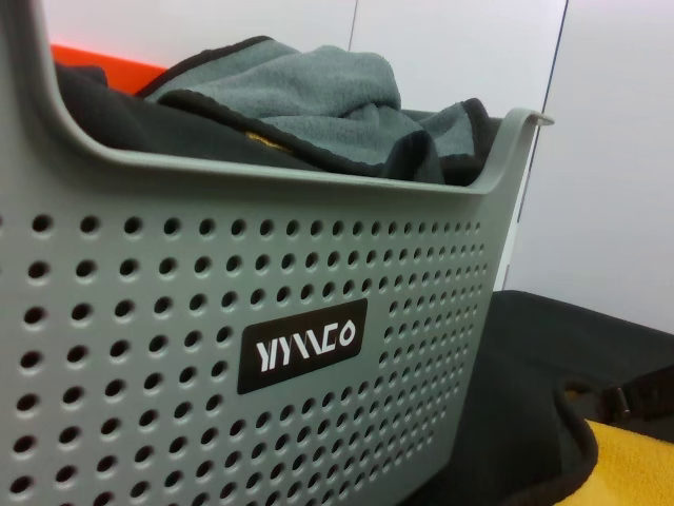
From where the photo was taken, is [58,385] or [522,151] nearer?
[58,385]

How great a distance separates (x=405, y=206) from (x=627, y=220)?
674mm

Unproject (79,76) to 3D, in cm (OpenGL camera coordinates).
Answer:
(-5.7, 4.1, -14.8)

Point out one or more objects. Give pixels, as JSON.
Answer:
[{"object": "towel", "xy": [637, 468]}]

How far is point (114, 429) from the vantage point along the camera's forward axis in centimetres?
16.5

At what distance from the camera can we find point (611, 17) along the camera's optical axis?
2.638 feet

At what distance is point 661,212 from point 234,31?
575mm

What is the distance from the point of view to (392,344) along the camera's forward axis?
25.0 cm

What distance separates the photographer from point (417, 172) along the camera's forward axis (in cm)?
24.2

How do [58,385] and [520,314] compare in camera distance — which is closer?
[58,385]

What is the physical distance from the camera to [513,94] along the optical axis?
79.7 cm

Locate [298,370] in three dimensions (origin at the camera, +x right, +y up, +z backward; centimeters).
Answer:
(-1.0, -3.7, -20.7)

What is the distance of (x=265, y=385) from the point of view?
19.6cm

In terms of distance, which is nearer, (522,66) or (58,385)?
(58,385)

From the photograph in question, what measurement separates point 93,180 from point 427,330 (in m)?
0.17

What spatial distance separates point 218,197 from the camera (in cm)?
16.5

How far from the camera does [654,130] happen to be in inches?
30.85

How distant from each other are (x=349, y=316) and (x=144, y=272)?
8.4 cm
